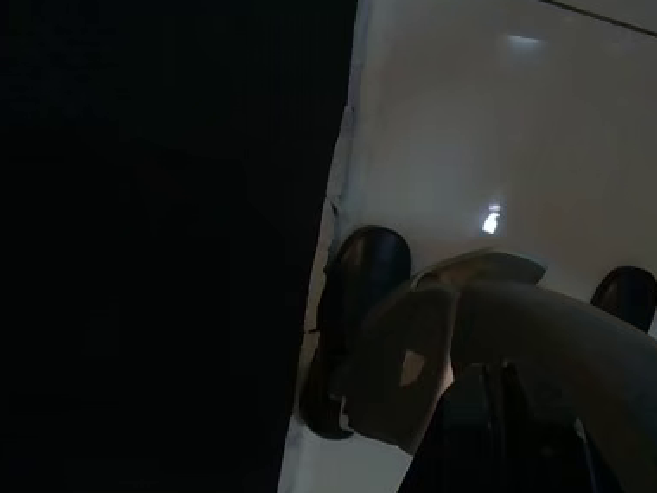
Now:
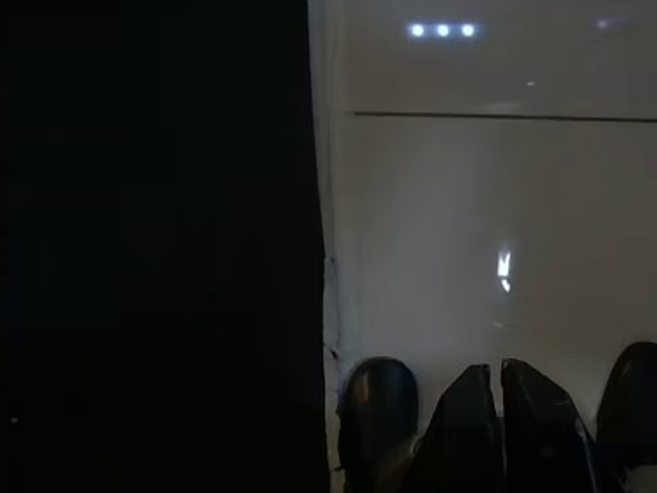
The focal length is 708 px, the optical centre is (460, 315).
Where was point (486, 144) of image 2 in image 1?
[534, 31]
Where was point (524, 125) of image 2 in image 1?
[576, 21]
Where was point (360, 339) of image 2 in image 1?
[363, 203]
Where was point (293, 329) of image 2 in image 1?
[297, 173]
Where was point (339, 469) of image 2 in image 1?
[314, 331]
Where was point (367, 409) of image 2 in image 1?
[356, 272]
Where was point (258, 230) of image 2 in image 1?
[283, 58]
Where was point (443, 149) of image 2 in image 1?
[489, 24]
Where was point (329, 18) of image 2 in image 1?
out of view
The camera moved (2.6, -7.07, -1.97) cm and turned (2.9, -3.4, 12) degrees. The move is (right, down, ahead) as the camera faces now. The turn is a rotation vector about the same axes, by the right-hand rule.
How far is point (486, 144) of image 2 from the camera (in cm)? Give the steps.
In image 1: (534, 31)
Lens distortion: small
With the camera's turn undone = (534, 31) rotated by (-2.9, 3.4, -12) degrees = (518, 57)
Disparity in y = 57 − 144 = -87 px
Pixels from centre = 57 − 315 = -258 px
Depth = (focal length × move down − pixels from centre × move ahead) ÷ disparity = (708 × (-7.07) − (-258) × (-1.97)) ÷ (-87) = (-5005.56 − 508.26) ÷ (-87) = -5513.82 ÷ (-87) = 63.4 cm
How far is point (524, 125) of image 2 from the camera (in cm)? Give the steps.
In image 1: (576, 21)
Lens distortion: small
With the camera's turn undone = (576, 21) rotated by (-2.9, 3.4, -12) degrees = (557, 38)
Disparity in y = 38 − 125 = -87 px
Pixels from centre = 38 − 315 = -277 px
Depth = (focal length × move down − pixels from centre × move ahead) ÷ disparity = (708 × (-7.07) − (-277) × (-1.97)) ÷ (-87) = (-5005.56 − 545.69) ÷ (-87) = -5551.25 ÷ (-87) = 63.8 cm
